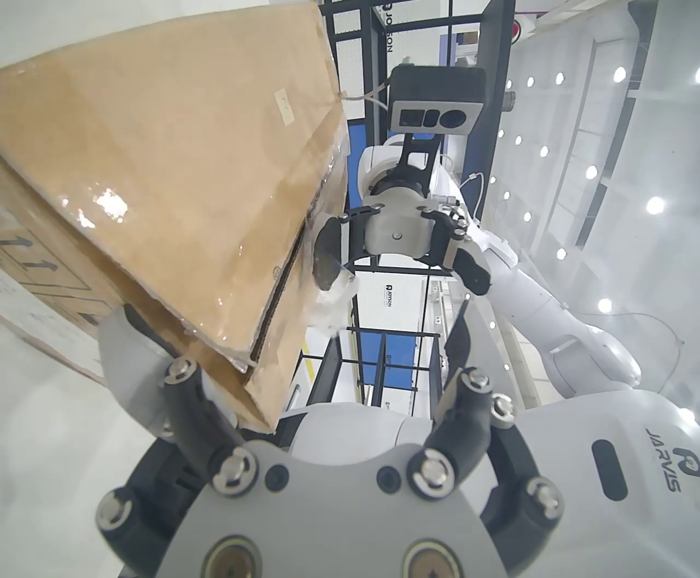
the spot at pixel column 418, row 125 z-depth:
0.19 metres
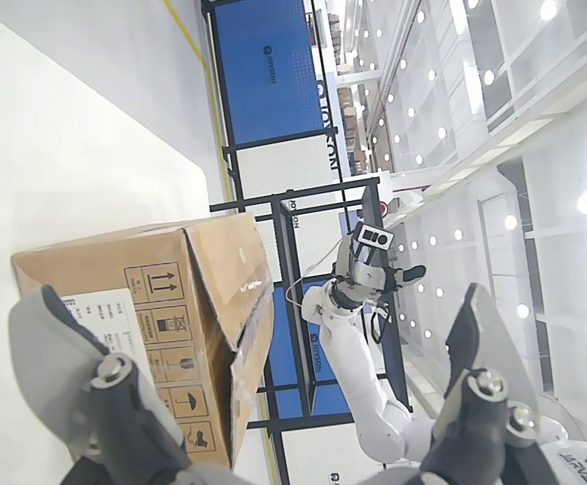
the spot at pixel column 344, row 33 z-depth:
5.02 metres
